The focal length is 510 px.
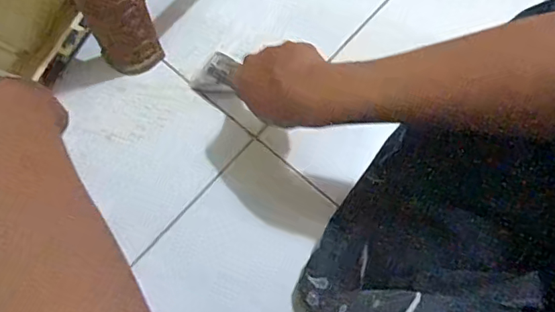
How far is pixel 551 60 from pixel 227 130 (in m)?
0.373

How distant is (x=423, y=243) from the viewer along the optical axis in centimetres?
39.4

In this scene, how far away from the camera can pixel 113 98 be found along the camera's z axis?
0.646 m

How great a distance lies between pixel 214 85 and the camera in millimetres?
638

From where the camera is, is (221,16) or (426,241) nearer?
(426,241)

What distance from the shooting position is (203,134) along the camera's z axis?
63.2 centimetres

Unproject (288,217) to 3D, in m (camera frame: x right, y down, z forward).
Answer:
(0.013, 0.072, 0.597)

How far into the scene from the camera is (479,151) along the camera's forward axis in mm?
394

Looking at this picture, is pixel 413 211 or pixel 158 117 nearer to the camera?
pixel 413 211

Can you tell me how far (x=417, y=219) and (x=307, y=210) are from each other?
0.206m

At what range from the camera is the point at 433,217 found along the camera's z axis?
39.8 cm

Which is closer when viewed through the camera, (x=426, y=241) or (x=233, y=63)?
(x=426, y=241)

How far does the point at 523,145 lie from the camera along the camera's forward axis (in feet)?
1.235

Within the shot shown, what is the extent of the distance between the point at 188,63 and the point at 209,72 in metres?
0.036

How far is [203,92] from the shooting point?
64.3 cm

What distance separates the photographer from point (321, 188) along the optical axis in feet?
1.990

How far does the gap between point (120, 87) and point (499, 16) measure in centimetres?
50.9

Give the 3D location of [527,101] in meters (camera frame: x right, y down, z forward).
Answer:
(0.183, -0.040, 0.375)

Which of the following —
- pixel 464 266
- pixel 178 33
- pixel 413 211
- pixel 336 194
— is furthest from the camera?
pixel 178 33

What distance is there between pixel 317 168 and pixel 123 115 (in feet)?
0.838

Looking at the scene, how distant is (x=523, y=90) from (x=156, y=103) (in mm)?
430

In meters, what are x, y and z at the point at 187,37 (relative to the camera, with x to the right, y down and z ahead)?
(-0.120, -0.158, 0.668)

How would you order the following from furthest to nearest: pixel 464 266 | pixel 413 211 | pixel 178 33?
pixel 178 33 → pixel 413 211 → pixel 464 266
